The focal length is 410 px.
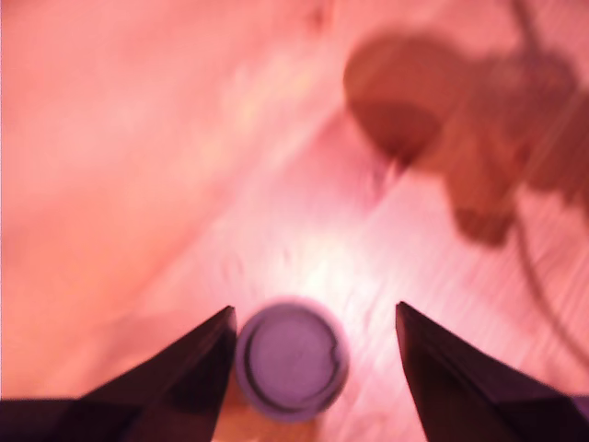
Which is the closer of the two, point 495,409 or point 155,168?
point 495,409

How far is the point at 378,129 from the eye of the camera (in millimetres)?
211

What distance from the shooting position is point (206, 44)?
0.204 metres

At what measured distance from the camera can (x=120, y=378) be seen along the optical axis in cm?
8.9

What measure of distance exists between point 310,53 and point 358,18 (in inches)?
1.59

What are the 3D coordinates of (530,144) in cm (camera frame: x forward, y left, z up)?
(23.1, -12.5, 4.7)

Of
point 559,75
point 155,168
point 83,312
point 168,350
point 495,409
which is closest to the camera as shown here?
point 495,409

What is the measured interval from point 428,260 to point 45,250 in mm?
159

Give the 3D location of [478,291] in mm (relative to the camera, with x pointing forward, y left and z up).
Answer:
(193, -80, -29)

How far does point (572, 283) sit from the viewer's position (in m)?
0.207

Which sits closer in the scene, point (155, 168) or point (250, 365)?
point (250, 365)

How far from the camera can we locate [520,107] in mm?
239

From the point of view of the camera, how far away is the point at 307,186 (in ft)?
0.628

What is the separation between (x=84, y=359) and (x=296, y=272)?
8.5cm

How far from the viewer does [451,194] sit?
0.682ft

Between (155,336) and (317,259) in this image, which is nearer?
(155,336)

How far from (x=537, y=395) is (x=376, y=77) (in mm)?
183

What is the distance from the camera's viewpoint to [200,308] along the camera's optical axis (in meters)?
0.163

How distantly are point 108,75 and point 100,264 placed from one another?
3.42 inches

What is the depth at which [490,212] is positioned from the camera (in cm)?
21.0

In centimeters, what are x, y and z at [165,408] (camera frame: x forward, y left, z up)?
(8.3, 2.8, -3.6)

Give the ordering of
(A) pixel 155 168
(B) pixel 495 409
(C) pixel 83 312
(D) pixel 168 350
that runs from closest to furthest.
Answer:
1. (B) pixel 495 409
2. (D) pixel 168 350
3. (C) pixel 83 312
4. (A) pixel 155 168

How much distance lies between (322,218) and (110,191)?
0.293 ft
